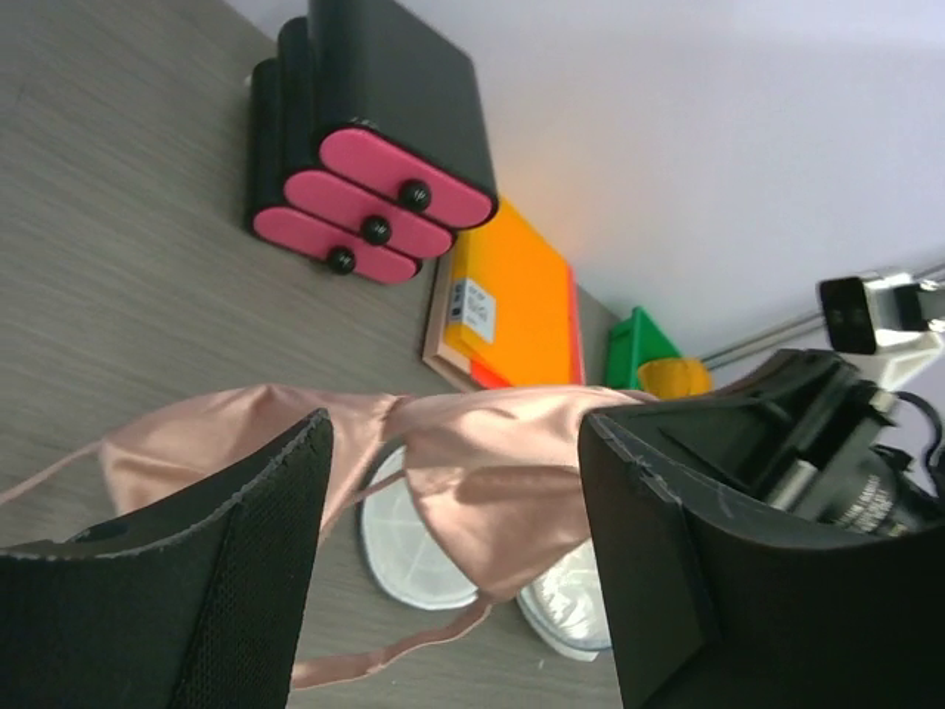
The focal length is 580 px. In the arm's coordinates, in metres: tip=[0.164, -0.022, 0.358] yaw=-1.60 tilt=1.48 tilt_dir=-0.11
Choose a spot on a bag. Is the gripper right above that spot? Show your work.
Bag: at (490, 458)
Going straight down, the gripper lands at: (86, 605)
Offset right in the picture: about 0.092 m
Offset up in the picture: about 0.043 m
Picture right, in the arm's axes = (cos(yaw), sin(yaw)) = (cos(-1.60), sin(-1.60)) = (-0.029, -1.000)
Picture up, in the arm's axes = (-sin(yaw), cos(yaw)) = (1.000, -0.029)
Move = offset right * picture right + offset up * picture up = 0.092 * (-0.029, -1.000) + 0.043 * (1.000, -0.029) = (0.040, -0.093) m
New position = tip + move = (0.164, -0.022) + (0.040, -0.093) = (0.204, -0.115) m
Distance to move = sqrt(0.040^2 + (-0.093)^2) = 0.101 m
Lined up (within 0.02 m)? 0.101 >= 0.02, so no
